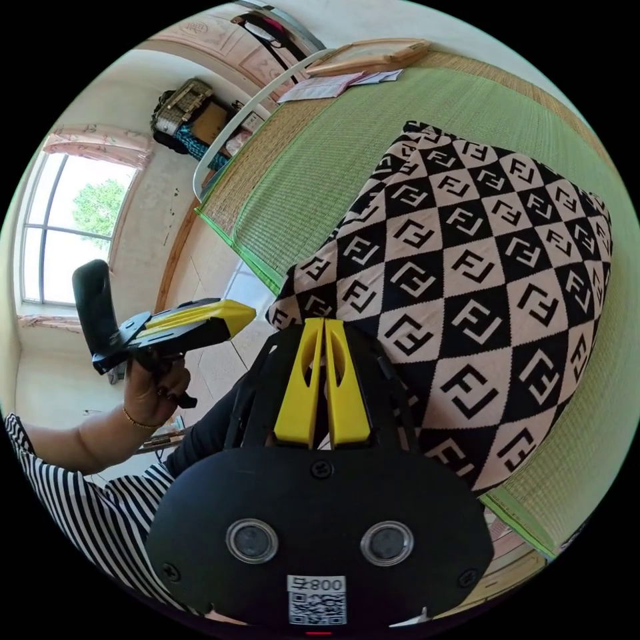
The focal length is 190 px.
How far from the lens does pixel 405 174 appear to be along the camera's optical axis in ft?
0.551

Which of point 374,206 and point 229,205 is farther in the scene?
point 229,205

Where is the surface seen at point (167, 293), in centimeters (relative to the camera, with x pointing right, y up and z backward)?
(-261.0, 55.8, -247.9)

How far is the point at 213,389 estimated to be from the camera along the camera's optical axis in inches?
60.65

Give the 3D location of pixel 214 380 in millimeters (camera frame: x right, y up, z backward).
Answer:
(-1017, -504, -1538)

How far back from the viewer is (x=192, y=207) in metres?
2.033

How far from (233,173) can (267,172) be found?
0.265 meters

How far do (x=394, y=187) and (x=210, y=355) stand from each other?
189.7 cm

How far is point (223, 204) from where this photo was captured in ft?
1.738

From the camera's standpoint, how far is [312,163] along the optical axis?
0.336 meters

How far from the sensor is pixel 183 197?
1.856 meters

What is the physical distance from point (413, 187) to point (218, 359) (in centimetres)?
177.3

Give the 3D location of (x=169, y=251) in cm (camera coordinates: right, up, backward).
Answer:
(-237.4, 115.2, -218.5)

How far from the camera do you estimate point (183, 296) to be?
2.095 metres

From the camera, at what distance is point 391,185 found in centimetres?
17.5

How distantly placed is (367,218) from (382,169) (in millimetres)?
87

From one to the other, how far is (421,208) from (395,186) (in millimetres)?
47

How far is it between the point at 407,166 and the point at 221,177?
2.634ft

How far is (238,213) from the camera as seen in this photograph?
46.7 cm
